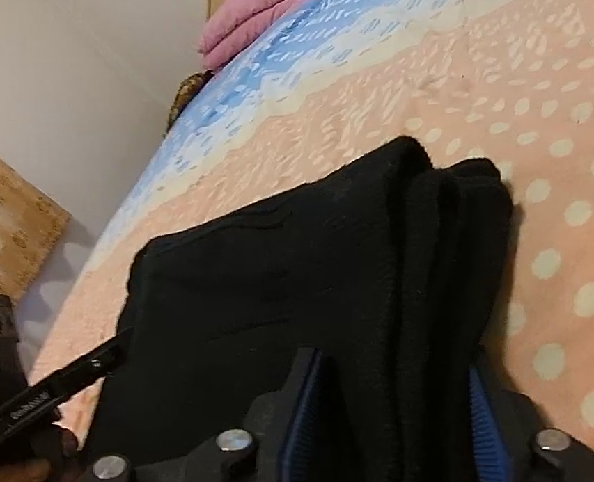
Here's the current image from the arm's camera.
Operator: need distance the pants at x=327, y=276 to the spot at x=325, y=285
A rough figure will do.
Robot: 3 mm.
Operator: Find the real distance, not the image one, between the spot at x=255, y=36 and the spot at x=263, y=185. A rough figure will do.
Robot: 1400 mm.
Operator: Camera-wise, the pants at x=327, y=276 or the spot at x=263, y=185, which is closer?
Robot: The pants at x=327, y=276.
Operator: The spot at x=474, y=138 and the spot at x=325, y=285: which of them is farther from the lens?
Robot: The spot at x=474, y=138.
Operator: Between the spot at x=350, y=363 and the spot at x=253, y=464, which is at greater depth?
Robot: The spot at x=350, y=363.
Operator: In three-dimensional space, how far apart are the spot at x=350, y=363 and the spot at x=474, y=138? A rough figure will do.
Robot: 117 mm.
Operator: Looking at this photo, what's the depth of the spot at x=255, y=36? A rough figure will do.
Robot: 1540 mm.
